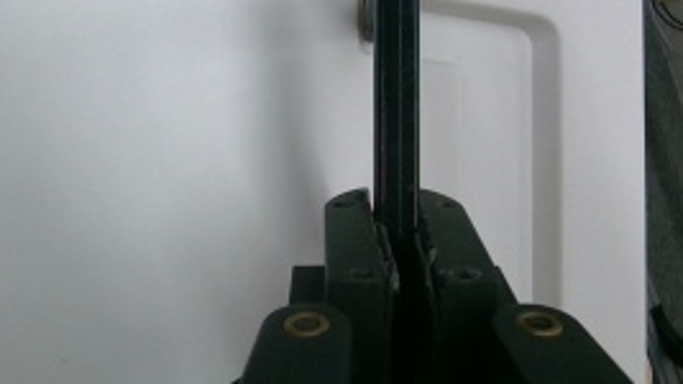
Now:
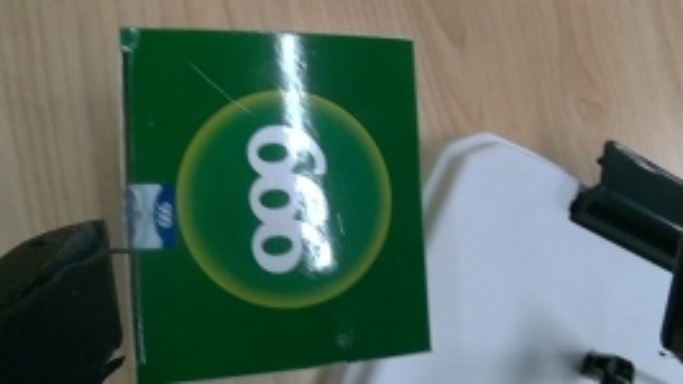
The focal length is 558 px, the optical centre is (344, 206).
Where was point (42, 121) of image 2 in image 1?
out of view
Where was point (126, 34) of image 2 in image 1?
out of view
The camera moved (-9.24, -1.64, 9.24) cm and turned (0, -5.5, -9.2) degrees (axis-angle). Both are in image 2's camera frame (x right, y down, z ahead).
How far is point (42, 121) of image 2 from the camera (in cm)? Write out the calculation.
In image 1: out of view, so can't triangulate
Estimated depth ≈ 19.3 cm
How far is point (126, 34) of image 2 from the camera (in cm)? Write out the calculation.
In image 1: out of view, so can't triangulate
Estimated depth ≈ 13.1 cm
